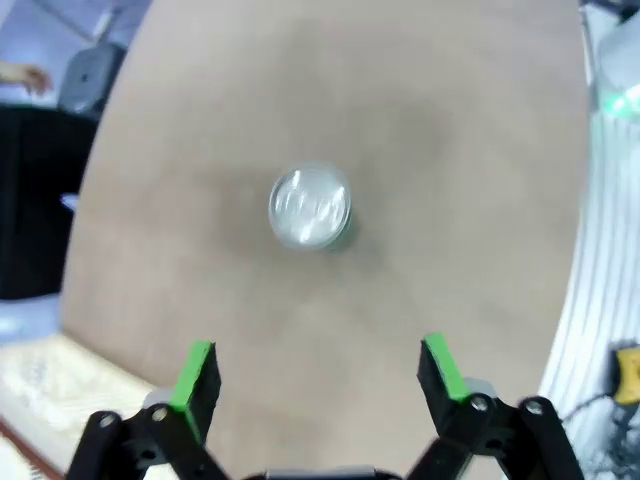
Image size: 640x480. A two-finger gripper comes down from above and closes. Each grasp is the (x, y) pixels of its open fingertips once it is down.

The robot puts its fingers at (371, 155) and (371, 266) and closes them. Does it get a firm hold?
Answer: No

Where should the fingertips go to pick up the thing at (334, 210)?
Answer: [[280, 253], [350, 174]]

